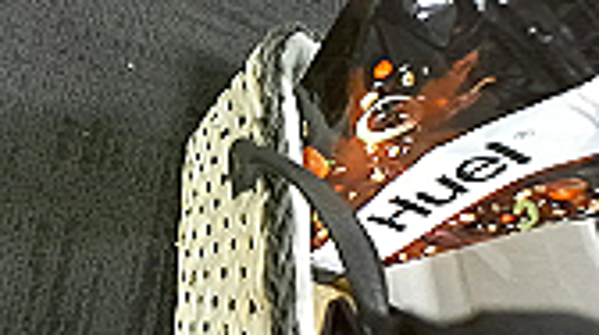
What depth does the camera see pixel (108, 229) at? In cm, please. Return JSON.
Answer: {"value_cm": 26.5}
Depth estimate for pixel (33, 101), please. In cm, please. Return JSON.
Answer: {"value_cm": 24.6}
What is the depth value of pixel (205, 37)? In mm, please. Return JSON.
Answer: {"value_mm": 330}
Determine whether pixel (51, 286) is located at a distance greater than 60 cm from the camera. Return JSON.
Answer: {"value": false}
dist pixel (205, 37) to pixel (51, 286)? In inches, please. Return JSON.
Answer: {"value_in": 10.3}
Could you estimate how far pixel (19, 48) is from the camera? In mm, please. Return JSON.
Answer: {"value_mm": 244}
